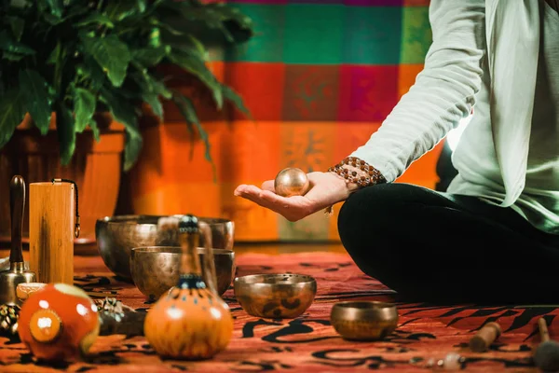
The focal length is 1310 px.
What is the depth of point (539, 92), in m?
2.000
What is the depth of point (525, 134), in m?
1.945
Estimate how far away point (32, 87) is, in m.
2.643
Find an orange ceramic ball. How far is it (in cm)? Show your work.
Position in the image: (59, 323)
Edges: (19, 332), (97, 313)
Apparent size = sqrt((97 - 19)^2 + (332 - 313)^2) = 80 px
Actual size ≈ 9.6 cm
Depth = focal length * actual size / apparent size = 1310 * 9.6 / 80 = 157.2 cm
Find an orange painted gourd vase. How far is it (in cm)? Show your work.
Position in the image: (190, 305)
Edges: (186, 359), (196, 219)
Apparent size = sqrt((196 - 186)^2 + (359 - 219)^2) = 140 px
Actual size ≈ 16.5 cm
Depth = focal length * actual size / apparent size = 1310 * 16.5 / 140 = 154.4 cm
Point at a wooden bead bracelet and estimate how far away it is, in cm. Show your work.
Position in the image: (358, 176)
Edges: (330, 167), (386, 180)
Apparent size = sqrt((386 - 330)^2 + (180 - 167)^2) = 57 px
Actual size ≈ 8.5 cm
Depth = focal length * actual size / apparent size = 1310 * 8.5 / 57 = 195.4 cm
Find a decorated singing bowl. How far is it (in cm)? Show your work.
Position in the image: (147, 236)
Edges: (97, 243), (233, 230)
Apparent size = sqrt((233 - 97)^2 + (243 - 230)^2) = 137 px
Actual size ≈ 22.1 cm
Depth = focal length * actual size / apparent size = 1310 * 22.1 / 137 = 211.3 cm
